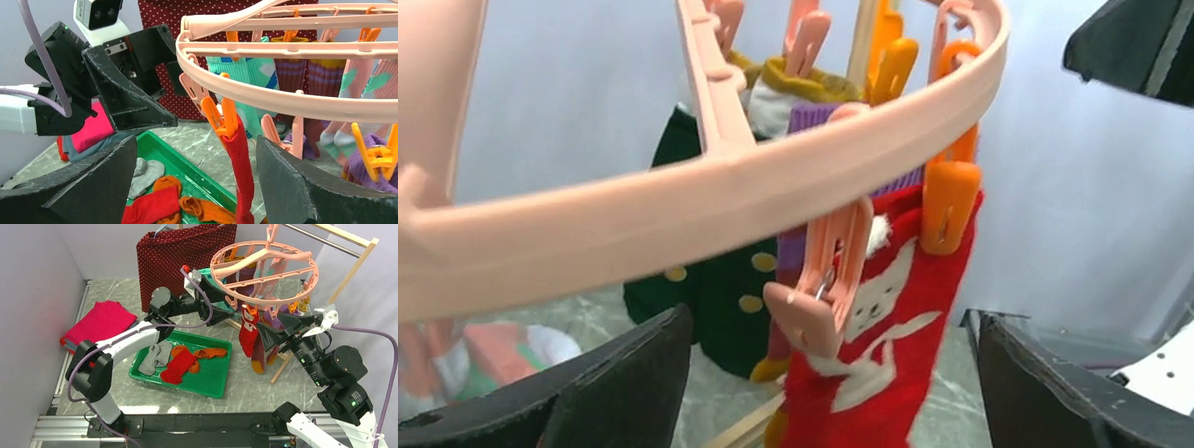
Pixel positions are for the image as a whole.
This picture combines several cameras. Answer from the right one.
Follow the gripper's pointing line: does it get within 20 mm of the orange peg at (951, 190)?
No
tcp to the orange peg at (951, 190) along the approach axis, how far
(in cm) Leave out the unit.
5.3
